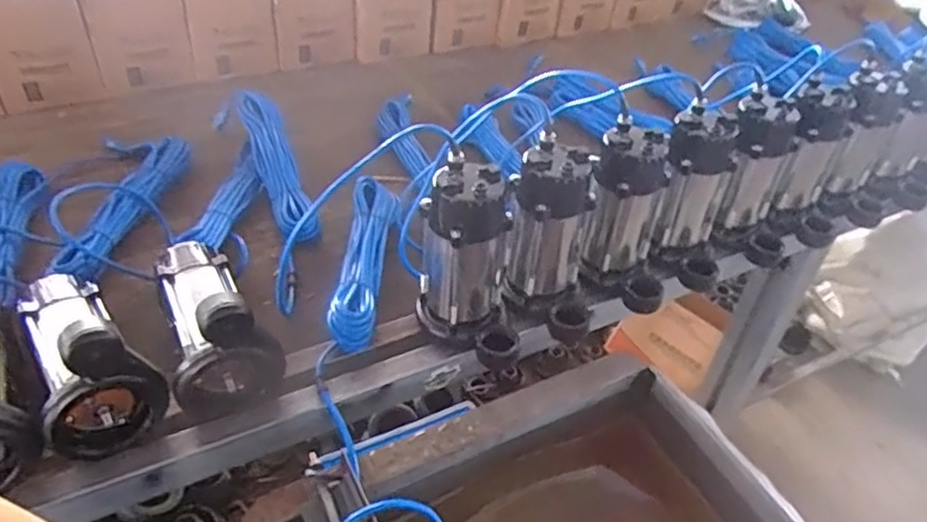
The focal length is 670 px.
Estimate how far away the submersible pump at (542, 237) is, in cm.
89.7
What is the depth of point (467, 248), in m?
0.79
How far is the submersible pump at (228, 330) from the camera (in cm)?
83.0
